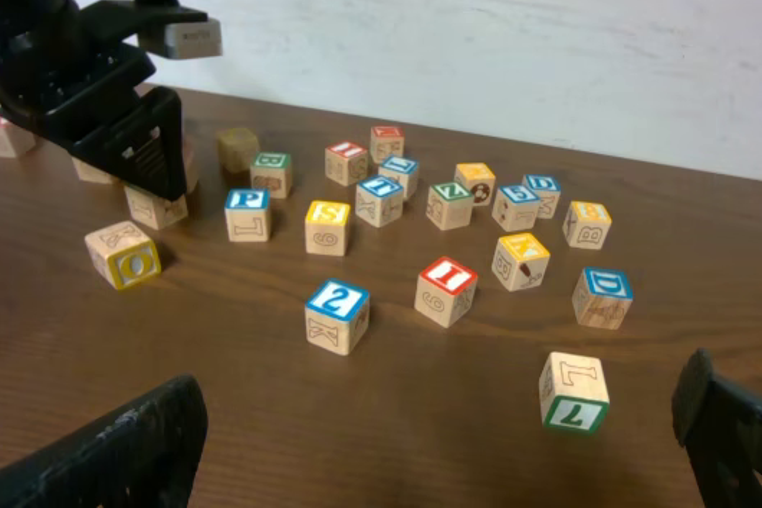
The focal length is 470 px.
Prompt: If you number the objects in this photo along a horizontal line so that the yellow-faced cube near (329, 213) gets a larger number than the block near (447, 279), do you start counting from the right or left?
Response: right

Prompt: If the arm must grab whichever item is horizontally nearer the left edge of the image, which does it take, the block near (447, 279) or the yellow-faced cube near (329, 213)?
Response: the yellow-faced cube

